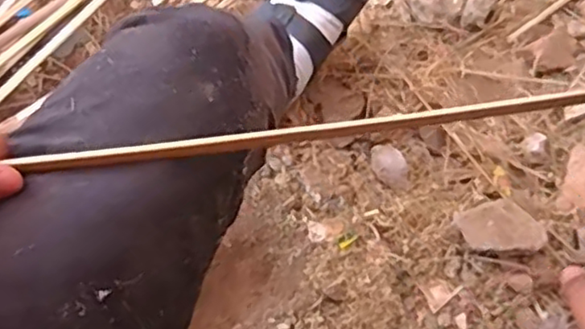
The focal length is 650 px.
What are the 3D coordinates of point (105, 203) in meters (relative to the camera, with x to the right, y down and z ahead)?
(-0.114, 0.023, 0.395)

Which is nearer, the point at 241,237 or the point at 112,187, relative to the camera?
the point at 112,187

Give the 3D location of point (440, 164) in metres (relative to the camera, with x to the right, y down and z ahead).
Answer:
(0.199, 0.000, 0.867)

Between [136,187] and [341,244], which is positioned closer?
[136,187]

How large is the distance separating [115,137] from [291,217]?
469mm

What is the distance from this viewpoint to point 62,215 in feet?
1.287

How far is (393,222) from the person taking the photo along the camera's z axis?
2.733 feet

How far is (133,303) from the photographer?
0.416 meters

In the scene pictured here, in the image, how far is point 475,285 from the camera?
0.818 metres

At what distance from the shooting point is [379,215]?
2.747ft

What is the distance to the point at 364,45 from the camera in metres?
0.898

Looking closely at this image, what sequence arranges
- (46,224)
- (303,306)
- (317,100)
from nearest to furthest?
1. (46,224)
2. (303,306)
3. (317,100)

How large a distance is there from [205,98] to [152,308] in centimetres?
14.3

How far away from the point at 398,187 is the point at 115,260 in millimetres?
516

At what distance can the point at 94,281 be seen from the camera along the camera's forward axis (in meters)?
0.396

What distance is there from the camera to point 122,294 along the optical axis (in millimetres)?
408

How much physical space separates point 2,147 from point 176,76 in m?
0.117

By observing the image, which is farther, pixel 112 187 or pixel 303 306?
pixel 303 306

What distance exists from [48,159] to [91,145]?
2.6cm

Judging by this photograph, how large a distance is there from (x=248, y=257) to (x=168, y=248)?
429 millimetres

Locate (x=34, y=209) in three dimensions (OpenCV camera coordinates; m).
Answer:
(-0.157, 0.027, 0.394)

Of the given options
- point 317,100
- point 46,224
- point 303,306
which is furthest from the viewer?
point 317,100

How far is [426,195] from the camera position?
0.851m
